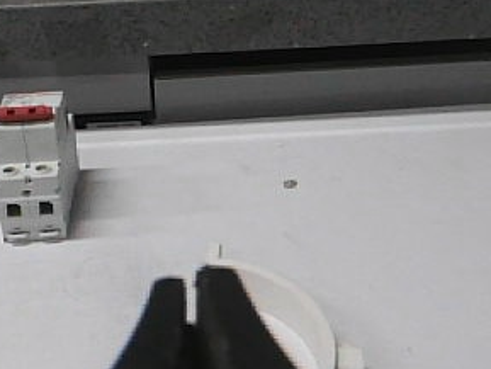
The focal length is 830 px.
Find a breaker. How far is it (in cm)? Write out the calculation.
Position in the image: (34, 179)
Endpoints: (33, 94), (37, 239)
Span in the image = √((37 − 33)² + (239 − 94)²) = 145 px
Actual span ≈ 8.0 cm
Distance from the camera = focal length × actual span ÷ span in the image = 830 × 8.0 ÷ 145 = 45.8 cm
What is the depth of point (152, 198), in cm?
49.6
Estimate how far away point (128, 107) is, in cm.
57.5
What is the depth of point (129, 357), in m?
0.09
